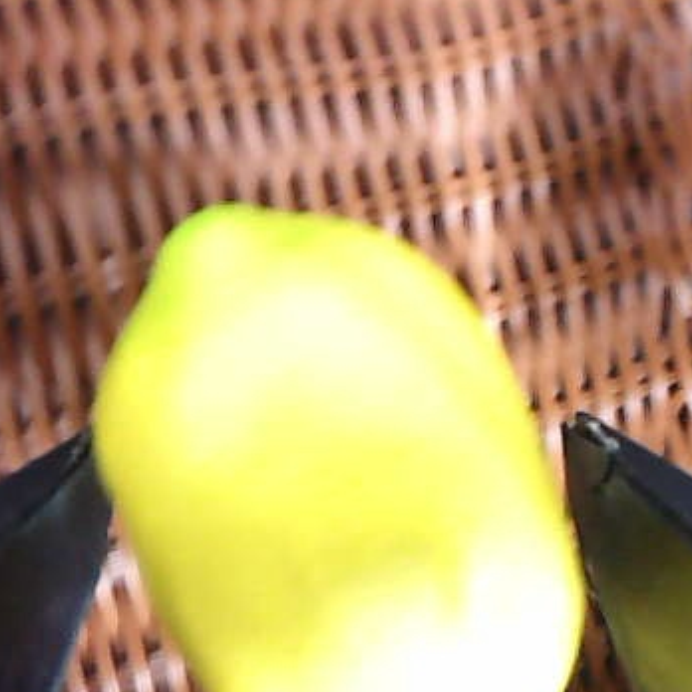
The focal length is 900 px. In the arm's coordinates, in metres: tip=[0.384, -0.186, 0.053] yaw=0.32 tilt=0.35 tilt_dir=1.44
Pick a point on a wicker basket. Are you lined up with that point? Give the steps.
Wicker basket: pixel (619, 42)
Going straight down, the gripper lands at: (352, 480)
Gap right in the image: about 0.052 m
Gap up in the image: about 0.065 m
Image right, in the arm's axes = (cos(yaw), sin(yaw)) = (cos(0.32), sin(0.32)) = (0.949, 0.315)
Image up, in the arm's axes = (-sin(yaw), cos(yaw)) = (-0.315, 0.949)
Move = gap right * image right + gap up * image up = 0.052 * (0.949, 0.315) + 0.065 * (-0.315, 0.949) = (0.029, 0.078) m
Goal = tip + move = (0.384, -0.186) + (0.029, 0.078) = (0.413, -0.108) m
Length of the move = sqrt(0.029^2 + 0.078^2) = 0.083 m
Lined up (within 0.02 m)? 0.083 >= 0.02, so no
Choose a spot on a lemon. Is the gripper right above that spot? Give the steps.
Lemon: pixel (327, 476)
Going straight down, the gripper lands at: (352, 480)
Gap right in the image: about -0.007 m
Gap up in the image: about 0.009 m
Image right, in the arm's axes = (cos(yaw), sin(yaw)) = (cos(0.32), sin(0.32)) = (0.949, 0.315)
Image up, in the arm's axes = (-sin(yaw), cos(yaw)) = (-0.315, 0.949)
Move = gap right * image right + gap up * image up = -0.007 * (0.949, 0.315) + 0.009 * (-0.315, 0.949) = (-0.009, 0.006) m
Goal = tip + move = (0.384, -0.186) + (-0.009, 0.006) = (0.375, -0.180) m
Length of the move = sqrt((-0.009)^2 + 0.006^2) = 0.011 m
Lined up (within 0.02 m)? 0.011 < 0.02, so yes
